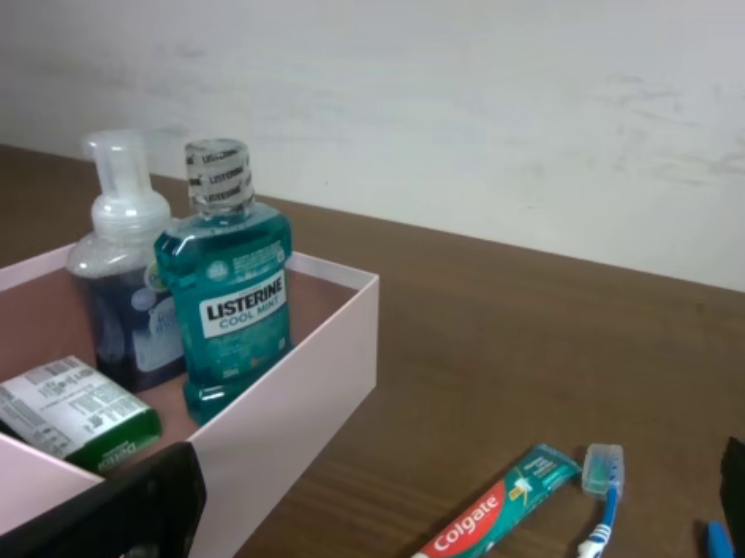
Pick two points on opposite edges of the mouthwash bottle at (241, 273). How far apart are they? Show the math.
Real size ≈ 6.3 cm
Edge pixels: (169, 288), (284, 265)
Size in the image = √((284 − 169)² + (288 − 265)²) = 117 px
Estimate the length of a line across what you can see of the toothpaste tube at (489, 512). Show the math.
Real size ≈ 2.3 cm
Edge pixels: (478, 500), (507, 533)
Size in the image = √((507 − 478)² + (533 − 500)²) = 44 px
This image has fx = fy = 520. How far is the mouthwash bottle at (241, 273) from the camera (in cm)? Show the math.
Distance from the camera = focal length × real size ÷ size in the image = 520 × 6.3 ÷ 117 = 28.0 cm
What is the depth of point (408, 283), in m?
0.528
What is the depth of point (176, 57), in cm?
65.8
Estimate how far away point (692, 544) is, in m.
0.287
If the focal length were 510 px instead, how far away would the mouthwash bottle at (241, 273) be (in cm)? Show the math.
Distance from the camera = focal length × real size ÷ size in the image = 510 × 6.3 ÷ 117 = 27.5 cm
